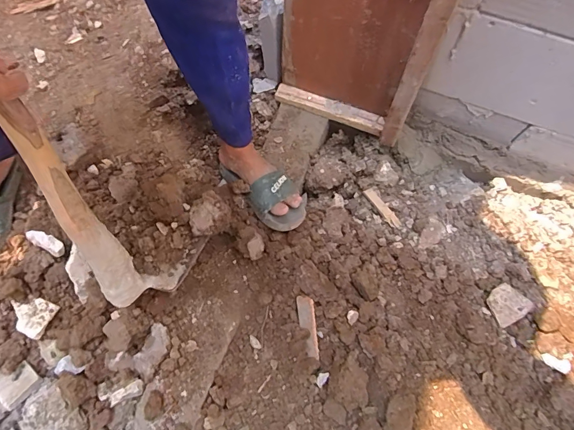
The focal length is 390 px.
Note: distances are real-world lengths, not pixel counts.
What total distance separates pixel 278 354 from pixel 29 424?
0.478m

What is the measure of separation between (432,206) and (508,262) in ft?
0.668

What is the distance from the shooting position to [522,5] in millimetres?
626

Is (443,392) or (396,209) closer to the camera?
(443,392)

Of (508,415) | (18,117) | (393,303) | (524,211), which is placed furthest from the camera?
(524,211)

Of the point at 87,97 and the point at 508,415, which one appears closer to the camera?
the point at 508,415

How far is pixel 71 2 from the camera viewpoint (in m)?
0.960

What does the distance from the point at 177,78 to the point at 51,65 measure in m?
0.293

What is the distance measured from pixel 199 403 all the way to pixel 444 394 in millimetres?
461

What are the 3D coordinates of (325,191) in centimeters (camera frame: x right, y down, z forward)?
(9.7, -5.9, 97.0)

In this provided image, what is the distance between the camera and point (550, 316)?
0.784 meters

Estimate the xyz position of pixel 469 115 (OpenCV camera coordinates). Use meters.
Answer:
(0.412, -0.224, 0.870)

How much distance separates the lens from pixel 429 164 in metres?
0.977

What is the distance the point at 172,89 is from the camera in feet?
2.998

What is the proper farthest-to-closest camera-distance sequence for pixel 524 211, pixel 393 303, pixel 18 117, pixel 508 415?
pixel 524 211 > pixel 393 303 > pixel 508 415 > pixel 18 117

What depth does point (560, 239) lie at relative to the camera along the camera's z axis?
2.978 feet

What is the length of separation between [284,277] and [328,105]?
0.458m

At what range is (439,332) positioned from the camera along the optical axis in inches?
31.57

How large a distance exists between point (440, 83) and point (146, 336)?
806 millimetres

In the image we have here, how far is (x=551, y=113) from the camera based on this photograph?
30.59 inches

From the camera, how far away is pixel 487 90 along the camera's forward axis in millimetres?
805

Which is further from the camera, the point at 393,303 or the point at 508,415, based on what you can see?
the point at 393,303

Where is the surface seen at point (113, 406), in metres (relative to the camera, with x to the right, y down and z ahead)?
(-0.337, 0.374, 0.752)
